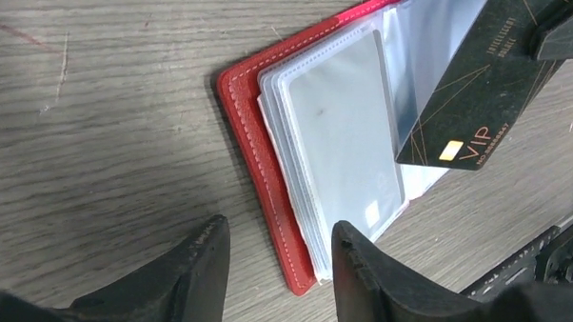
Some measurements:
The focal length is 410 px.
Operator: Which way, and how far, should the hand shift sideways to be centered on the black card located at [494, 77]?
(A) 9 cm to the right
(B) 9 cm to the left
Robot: (A) 9 cm to the right
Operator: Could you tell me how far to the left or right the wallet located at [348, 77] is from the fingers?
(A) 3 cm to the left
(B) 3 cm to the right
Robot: (B) 3 cm to the right
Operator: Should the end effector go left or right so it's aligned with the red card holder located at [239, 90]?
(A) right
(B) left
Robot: (B) left
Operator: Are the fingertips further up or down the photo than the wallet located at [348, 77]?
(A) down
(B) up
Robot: (A) down
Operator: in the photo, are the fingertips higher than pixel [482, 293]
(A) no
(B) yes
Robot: (B) yes
